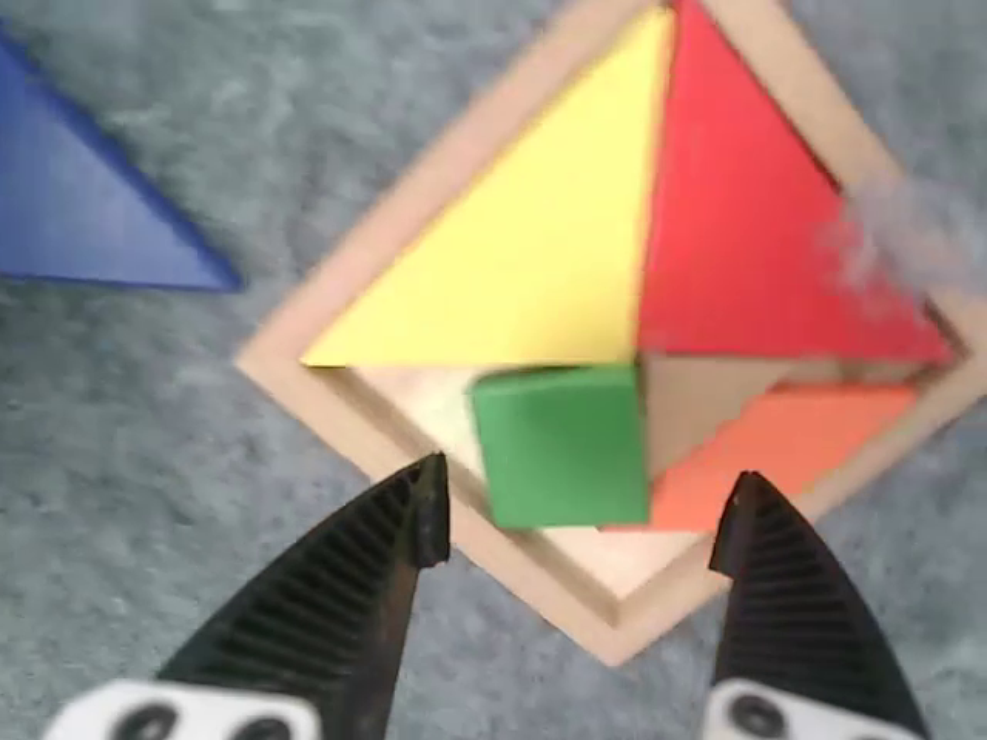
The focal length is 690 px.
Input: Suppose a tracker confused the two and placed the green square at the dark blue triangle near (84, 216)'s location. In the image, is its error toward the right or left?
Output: Left
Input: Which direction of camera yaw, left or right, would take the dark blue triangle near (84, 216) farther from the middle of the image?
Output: Right
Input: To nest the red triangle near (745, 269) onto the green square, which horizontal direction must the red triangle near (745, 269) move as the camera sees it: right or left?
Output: Left
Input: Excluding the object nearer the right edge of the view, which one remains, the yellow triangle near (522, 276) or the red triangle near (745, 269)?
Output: The yellow triangle
